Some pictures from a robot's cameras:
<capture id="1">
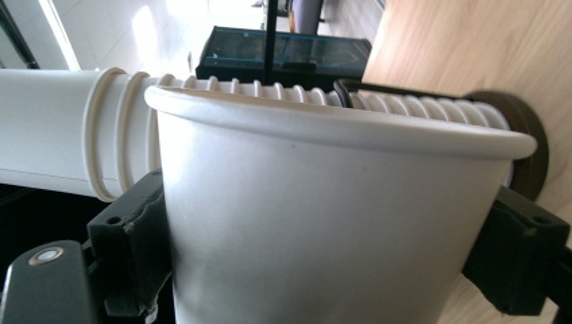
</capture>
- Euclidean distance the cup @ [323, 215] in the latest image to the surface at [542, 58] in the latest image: 22.1cm.
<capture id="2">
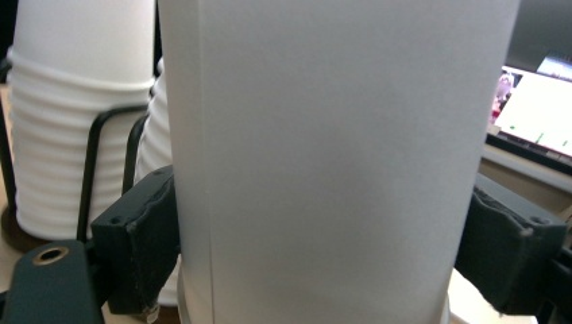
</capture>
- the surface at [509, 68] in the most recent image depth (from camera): 165.5cm.
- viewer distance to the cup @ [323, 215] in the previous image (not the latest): 5.1cm.
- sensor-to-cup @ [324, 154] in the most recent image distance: 5.0cm.
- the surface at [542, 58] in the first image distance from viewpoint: 18.6cm.
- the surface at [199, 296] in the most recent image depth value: 7.0cm.
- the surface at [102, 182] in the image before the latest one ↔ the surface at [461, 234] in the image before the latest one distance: 18.0cm.
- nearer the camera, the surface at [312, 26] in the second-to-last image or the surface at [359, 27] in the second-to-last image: The surface at [359, 27] in the second-to-last image.
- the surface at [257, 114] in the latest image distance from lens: 4.9cm.
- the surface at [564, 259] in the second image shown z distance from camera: 6.1cm.
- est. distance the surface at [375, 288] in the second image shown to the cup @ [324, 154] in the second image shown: 3.3cm.
